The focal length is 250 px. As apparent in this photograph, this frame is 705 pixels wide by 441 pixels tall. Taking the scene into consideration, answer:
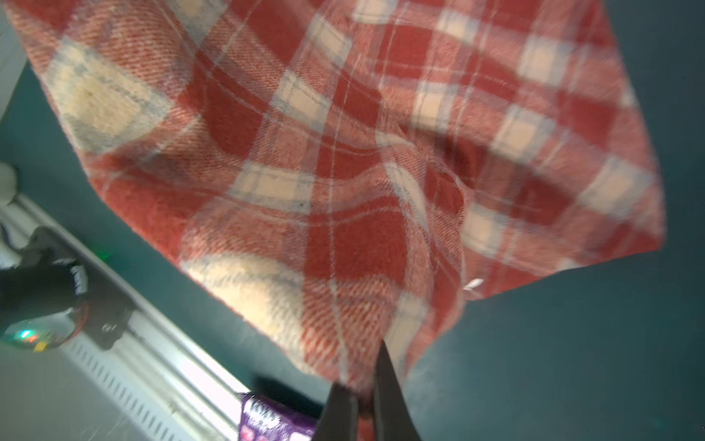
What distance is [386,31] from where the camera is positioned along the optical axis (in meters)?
0.24

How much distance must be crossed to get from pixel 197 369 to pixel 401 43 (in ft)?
1.38

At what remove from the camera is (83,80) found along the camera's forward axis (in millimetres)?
94

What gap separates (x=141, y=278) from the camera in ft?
1.10

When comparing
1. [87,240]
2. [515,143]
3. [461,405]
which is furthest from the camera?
[87,240]

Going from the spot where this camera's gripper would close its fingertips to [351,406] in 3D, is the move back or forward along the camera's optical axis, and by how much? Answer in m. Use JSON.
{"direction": "back", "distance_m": 0.031}

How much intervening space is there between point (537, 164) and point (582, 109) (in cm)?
6.0

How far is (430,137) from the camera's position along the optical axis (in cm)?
23.1

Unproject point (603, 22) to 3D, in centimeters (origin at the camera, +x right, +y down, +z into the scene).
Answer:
(23.1, -17.1, 23.5)

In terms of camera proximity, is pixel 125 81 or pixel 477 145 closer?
pixel 125 81

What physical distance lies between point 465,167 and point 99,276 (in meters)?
0.48

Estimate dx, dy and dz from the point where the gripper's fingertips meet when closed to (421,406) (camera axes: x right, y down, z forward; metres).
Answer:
(0.064, 0.136, 0.162)

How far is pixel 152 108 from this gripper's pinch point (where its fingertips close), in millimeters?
126

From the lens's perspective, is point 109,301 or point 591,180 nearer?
point 591,180

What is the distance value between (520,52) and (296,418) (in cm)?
40.1

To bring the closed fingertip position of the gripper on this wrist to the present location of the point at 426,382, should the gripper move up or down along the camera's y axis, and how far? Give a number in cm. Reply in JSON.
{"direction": "down", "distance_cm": 11.3}

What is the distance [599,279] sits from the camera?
23.2 cm

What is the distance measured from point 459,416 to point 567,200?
0.727 ft

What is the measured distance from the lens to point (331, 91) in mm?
205

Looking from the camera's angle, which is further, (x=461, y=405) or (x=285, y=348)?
(x=461, y=405)

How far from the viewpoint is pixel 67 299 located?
315mm

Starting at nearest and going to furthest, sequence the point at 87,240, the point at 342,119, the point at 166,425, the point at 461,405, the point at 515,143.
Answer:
1. the point at 342,119
2. the point at 515,143
3. the point at 461,405
4. the point at 166,425
5. the point at 87,240

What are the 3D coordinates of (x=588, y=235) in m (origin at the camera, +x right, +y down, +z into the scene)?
(0.206, 0.019, 0.224)

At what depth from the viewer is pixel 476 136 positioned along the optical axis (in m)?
0.23

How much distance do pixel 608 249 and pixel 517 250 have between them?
80 mm

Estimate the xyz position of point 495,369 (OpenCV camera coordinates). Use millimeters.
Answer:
(134, 144, 245)

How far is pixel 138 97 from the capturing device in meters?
0.10
